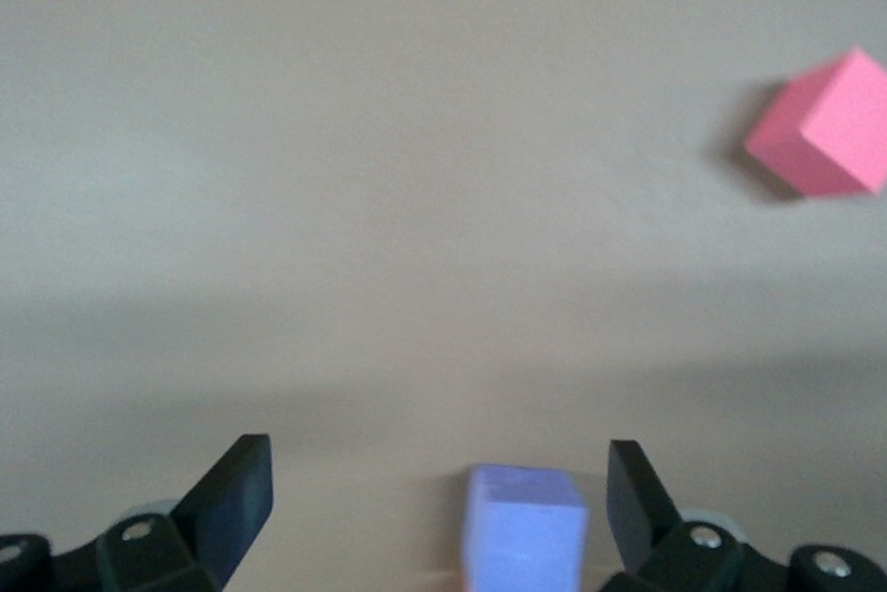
| gripper lateral delta to the purple block @ (526, 514) | 0.04 meters to the right |
| Up or down in image to aim the fingers at the purple block @ (526, 514) | down |
| the pink block @ (841, 126) side relative to gripper (left/right) | right |
| the purple block @ (526, 514) along-axis offset from the fingertips | 0.14 meters |
| Wrist image vertical direction from the gripper's centerline for the pink block @ (841, 126) | up |
